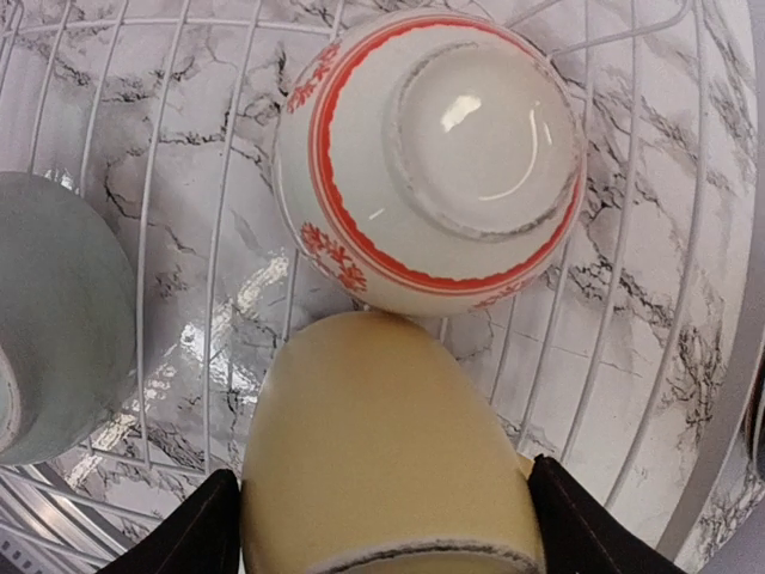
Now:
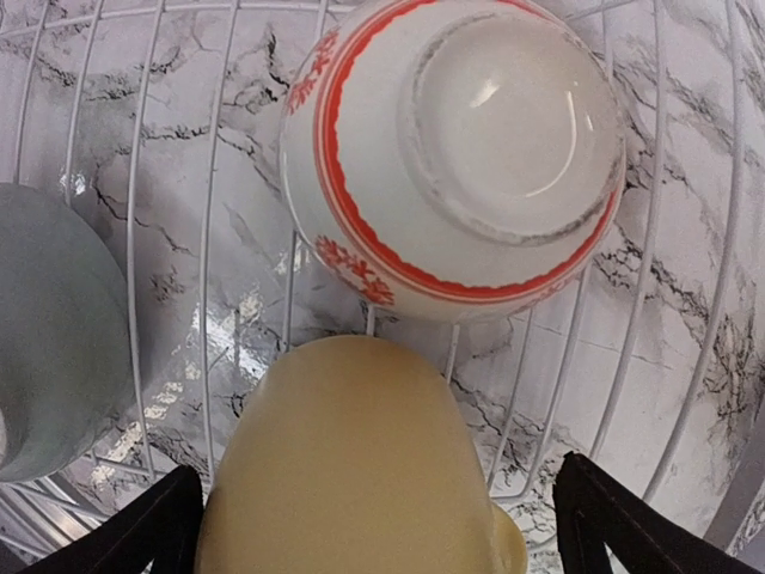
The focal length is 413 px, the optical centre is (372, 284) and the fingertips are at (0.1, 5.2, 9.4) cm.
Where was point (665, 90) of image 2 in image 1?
[639, 117]
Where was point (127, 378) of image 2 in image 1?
[128, 371]
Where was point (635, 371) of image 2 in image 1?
[605, 377]
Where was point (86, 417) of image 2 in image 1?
[89, 406]
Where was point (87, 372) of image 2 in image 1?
[93, 359]
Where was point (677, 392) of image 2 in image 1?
[646, 399]
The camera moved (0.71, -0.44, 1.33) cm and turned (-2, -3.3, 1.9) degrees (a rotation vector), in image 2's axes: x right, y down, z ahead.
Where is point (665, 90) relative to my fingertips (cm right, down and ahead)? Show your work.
Match in image 1: (639, 117)
Lens distortion: too large to triangulate
Estimated depth ≈ 15.4 cm
Right of the camera ≈ 14.6 cm
Down from the camera ≈ -9.7 cm
From the fingertips = (right, down, depth) - fingertips = (14.6, -9.7, 15.4) - (0.1, 5.2, 9.4) = (14.5, -14.9, 6.0) cm
Would closing now pinch that exact spot? no
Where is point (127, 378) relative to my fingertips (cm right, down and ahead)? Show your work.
Match in image 1: (128, 371)
Lens distortion: too large to triangulate
Estimated depth ≈ 13.7 cm
Right of the camera ≈ -9.5 cm
Down from the camera ≈ 3.6 cm
From the fingertips = (right, down, depth) - fingertips = (-9.5, 3.6, 13.7) - (0.1, 5.2, 9.4) = (-9.6, -1.6, 4.3) cm
Would closing now pinch that exact spot? no
